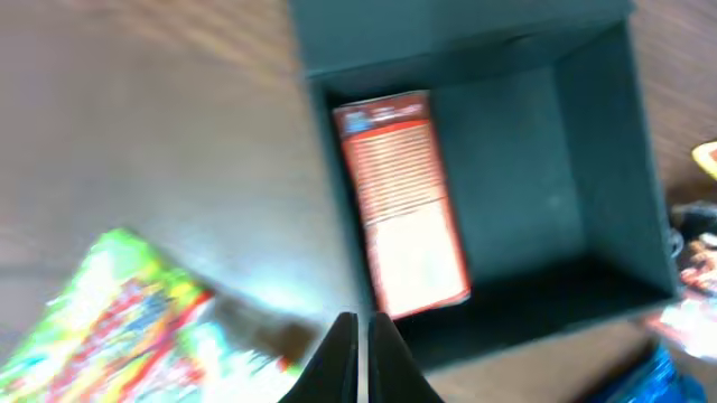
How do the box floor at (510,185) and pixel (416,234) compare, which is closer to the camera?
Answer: pixel (416,234)
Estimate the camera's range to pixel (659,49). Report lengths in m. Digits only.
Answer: 0.300
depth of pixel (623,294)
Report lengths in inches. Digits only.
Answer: 9.6
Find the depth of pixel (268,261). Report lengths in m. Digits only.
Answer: 0.277
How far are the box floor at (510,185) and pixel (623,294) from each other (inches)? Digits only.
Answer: 4.2
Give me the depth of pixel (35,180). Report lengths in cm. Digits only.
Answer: 25.7
